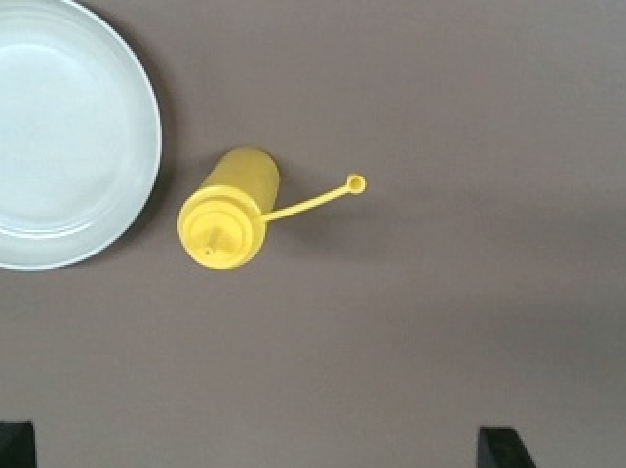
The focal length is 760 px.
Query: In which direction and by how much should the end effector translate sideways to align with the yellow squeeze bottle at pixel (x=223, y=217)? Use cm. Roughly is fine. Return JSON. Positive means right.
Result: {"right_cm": -3}
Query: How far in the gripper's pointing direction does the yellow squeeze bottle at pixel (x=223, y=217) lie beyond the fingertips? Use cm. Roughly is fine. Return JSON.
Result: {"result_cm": 23}
